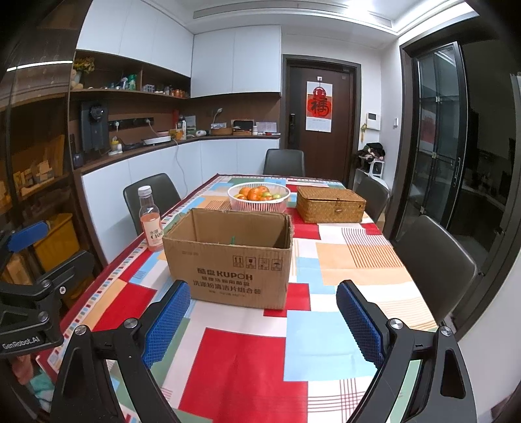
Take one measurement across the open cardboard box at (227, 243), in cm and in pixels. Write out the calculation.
Physical size ≈ 20.4 cm
Edges: (224, 304), (229, 210)
Size in pixels = √((229 - 224)² + (304 - 210)²) = 94 px
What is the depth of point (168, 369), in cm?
24.1
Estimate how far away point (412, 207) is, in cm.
157.7
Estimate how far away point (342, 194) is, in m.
0.763
